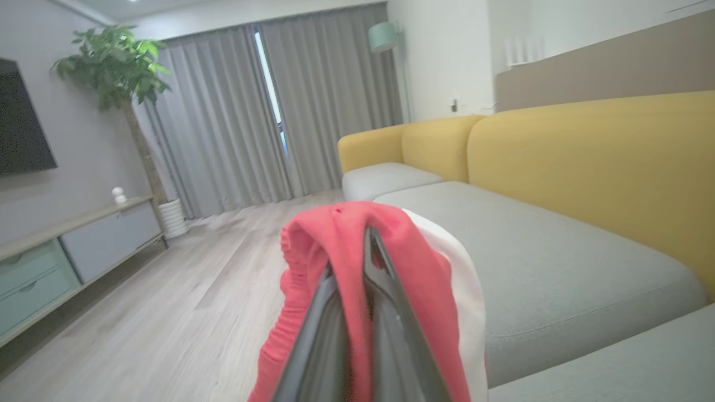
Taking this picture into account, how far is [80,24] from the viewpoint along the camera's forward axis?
2233 mm

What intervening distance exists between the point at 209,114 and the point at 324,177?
1502mm

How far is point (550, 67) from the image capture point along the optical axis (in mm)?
1220

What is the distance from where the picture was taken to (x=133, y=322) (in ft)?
4.48

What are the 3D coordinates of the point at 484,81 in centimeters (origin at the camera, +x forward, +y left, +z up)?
(168.5, -79.2, 82.6)

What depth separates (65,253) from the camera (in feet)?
4.77

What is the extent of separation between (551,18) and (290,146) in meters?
2.68

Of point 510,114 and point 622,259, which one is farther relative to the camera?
point 510,114

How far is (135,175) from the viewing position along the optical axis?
2639 mm

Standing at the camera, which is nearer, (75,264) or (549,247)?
(549,247)

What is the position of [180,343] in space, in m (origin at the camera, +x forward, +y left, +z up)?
(1.146, 0.762, -0.559)

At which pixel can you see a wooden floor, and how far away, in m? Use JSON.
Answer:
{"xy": [168, 312], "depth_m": 1.393}

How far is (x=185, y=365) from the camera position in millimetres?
1016

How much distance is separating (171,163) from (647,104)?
12.710 ft

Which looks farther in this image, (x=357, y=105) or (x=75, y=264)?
(x=357, y=105)

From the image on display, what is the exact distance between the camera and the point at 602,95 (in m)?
1.02

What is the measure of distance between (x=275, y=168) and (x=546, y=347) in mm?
3275

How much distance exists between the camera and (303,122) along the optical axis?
328.2 cm
